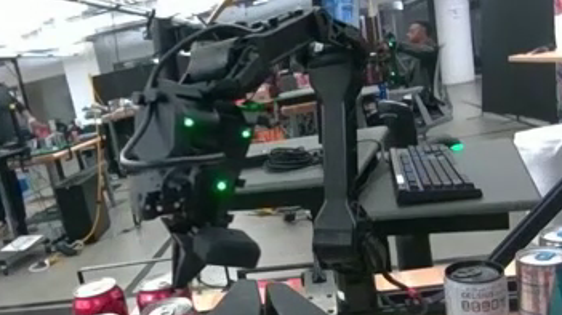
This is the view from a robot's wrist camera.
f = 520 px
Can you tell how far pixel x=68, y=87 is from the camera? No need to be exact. In camera coordinates, pixel x=68, y=87 has a depth of 5.4 m.
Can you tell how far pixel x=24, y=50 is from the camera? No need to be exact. In camera coordinates, pixel x=24, y=50 has a depth of 5.2 m.
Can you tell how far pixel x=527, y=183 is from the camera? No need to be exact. In camera coordinates, pixel x=527, y=183 has a depth of 1.1 m.
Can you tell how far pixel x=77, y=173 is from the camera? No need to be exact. In camera coordinates, pixel x=77, y=173 has a depth of 4.9 m.
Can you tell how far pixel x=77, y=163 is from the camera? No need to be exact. In camera coordinates, pixel x=77, y=163 has a depth of 5.1 m.
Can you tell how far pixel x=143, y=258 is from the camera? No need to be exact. In camera coordinates, pixel x=143, y=258 has a depth of 3.7 m.
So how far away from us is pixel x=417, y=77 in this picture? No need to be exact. In this image, the depth of pixel x=417, y=77 is roughly 5.2 m.
